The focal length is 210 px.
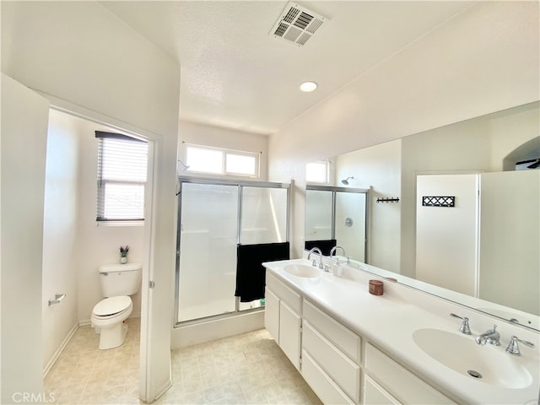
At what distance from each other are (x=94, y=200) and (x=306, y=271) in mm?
2671

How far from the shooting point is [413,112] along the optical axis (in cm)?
147

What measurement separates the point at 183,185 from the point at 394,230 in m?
2.14

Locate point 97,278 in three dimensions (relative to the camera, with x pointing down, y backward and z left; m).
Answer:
(0.93, -2.58, 2.11)

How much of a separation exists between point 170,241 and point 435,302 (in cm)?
192

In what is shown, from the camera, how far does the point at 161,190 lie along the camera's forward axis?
5.41 ft

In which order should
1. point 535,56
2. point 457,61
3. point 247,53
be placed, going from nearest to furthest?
1. point 535,56
2. point 457,61
3. point 247,53

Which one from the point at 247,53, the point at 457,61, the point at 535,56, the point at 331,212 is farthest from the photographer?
the point at 331,212

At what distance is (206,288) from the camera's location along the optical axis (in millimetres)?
2566

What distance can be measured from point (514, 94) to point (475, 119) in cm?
17

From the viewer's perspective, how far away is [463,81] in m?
1.20

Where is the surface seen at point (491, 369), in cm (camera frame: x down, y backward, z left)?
(75, -94, -99)

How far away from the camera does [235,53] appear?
1.58 m

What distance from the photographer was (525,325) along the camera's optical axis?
999mm

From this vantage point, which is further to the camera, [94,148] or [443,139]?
[94,148]

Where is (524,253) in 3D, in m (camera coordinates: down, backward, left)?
(0.25, -1.03, -1.24)

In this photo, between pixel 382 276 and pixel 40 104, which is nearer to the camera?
pixel 40 104

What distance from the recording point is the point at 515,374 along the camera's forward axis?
2.84 ft

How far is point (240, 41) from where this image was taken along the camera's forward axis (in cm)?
146

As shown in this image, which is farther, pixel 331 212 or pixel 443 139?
pixel 331 212

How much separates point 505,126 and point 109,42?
90.4 inches

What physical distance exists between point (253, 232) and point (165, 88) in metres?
1.84

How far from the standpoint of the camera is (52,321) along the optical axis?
1.97 m
